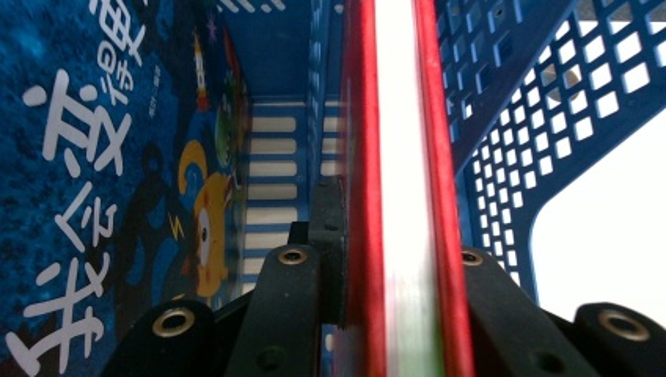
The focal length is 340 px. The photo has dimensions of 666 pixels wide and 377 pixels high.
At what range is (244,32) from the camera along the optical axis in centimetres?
25.0

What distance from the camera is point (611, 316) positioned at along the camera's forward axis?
60 mm

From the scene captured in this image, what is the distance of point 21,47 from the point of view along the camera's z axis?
0.08 m

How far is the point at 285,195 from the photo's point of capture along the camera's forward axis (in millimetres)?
341

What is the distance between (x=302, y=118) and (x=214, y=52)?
0.15 m

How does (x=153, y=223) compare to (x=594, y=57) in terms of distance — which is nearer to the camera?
(x=153, y=223)

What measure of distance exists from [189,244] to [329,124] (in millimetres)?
217

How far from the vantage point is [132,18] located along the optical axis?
0.12m

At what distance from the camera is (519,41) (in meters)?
0.14

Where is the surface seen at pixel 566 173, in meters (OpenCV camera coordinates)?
(0.154, -0.010, 0.222)

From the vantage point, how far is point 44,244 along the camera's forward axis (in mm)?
84

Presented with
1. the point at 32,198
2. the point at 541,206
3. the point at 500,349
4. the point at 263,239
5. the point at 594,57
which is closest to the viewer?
the point at 500,349

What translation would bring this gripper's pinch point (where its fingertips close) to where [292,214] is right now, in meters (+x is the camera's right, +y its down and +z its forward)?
(-0.048, 0.018, 0.224)

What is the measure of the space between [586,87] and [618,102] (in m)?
0.02

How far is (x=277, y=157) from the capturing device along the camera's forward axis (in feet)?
1.14

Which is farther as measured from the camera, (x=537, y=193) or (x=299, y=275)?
(x=537, y=193)

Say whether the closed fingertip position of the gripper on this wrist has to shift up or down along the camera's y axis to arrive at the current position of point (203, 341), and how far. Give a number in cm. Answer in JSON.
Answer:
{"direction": "down", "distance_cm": 1.8}

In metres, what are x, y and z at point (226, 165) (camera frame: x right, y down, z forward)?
(-0.079, -0.017, 0.255)

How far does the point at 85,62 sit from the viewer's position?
0.10 m

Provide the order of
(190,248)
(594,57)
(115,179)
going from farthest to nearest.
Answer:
(594,57) → (190,248) → (115,179)

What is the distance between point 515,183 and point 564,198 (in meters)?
0.12

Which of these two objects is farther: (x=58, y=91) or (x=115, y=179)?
(x=115, y=179)

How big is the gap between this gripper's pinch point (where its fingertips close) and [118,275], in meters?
0.09

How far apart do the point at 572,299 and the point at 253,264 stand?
322 mm

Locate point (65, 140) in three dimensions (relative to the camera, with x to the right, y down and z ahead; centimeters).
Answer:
(-7.1, -1.3, 9.0)

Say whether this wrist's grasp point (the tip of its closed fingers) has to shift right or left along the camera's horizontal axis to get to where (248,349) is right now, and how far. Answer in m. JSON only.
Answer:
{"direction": "left", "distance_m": 0.022}

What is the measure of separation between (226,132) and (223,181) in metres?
0.04
